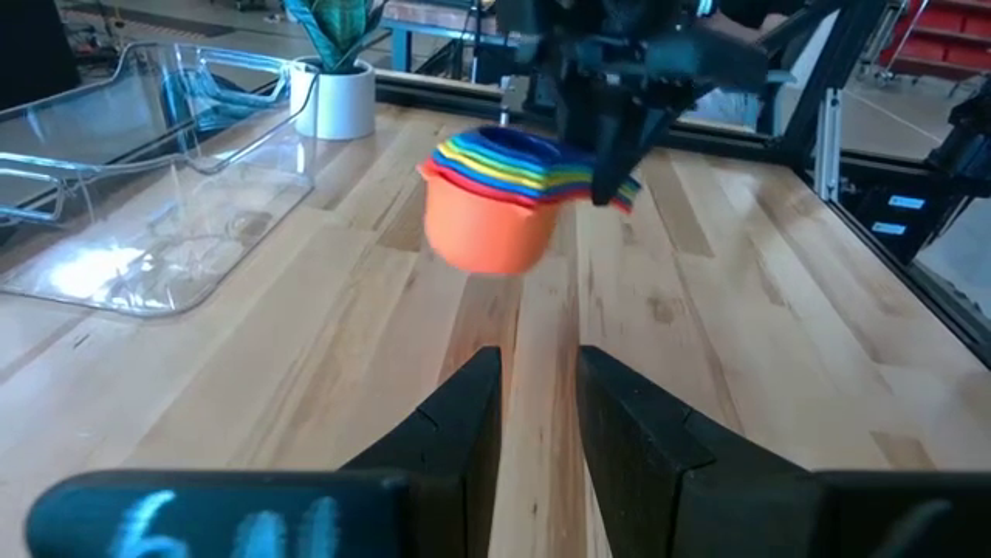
The lateral shift required before the jaws line up with the orange cup is 1.8 cm left.
Moving straight along its axis, the tool tip reaches the level of the orange cup after 18.3 cm.
